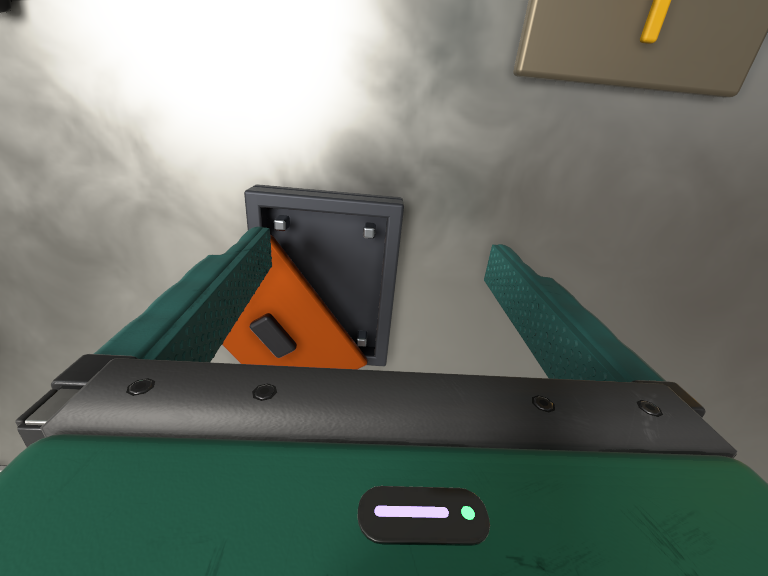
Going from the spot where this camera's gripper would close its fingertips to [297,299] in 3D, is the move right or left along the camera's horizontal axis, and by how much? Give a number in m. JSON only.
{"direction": "left", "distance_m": 0.058}

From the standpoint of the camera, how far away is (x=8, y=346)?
0.297 meters

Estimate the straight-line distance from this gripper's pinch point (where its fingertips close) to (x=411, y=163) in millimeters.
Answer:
68

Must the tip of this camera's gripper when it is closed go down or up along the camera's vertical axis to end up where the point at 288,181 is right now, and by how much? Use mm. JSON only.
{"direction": "up", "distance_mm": 52}

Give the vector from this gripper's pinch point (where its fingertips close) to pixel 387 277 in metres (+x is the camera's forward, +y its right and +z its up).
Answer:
(0.033, 0.004, -0.012)

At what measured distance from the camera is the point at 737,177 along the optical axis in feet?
0.753

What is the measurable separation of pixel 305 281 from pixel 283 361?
0.070 m

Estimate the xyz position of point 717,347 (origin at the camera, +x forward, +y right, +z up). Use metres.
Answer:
(0.292, 0.279, -0.050)

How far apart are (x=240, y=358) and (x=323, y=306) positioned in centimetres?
8.0

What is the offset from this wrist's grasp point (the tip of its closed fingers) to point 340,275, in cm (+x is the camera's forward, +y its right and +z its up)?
(4.8, -3.0, -1.0)

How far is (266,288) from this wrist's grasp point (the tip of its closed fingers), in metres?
0.086

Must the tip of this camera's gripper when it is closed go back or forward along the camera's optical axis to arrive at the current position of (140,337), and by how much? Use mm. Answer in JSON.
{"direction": "back", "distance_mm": 108}

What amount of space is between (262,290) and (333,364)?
0.077m

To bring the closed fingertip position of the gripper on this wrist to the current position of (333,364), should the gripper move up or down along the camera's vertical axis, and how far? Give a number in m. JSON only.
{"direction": "down", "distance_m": 0.078}

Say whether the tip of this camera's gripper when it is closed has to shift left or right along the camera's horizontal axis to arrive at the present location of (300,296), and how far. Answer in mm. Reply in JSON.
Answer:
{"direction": "left", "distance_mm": 56}

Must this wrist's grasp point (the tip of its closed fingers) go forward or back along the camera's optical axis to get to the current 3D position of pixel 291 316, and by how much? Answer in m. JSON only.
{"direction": "forward", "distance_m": 0.039}

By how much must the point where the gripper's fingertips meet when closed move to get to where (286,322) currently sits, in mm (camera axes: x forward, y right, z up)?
(41, -68, -44)

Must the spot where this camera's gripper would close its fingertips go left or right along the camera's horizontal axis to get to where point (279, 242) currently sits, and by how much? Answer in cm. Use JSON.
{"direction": "left", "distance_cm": 7.2}

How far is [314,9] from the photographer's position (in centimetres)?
19.1

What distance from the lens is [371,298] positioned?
0.264 m
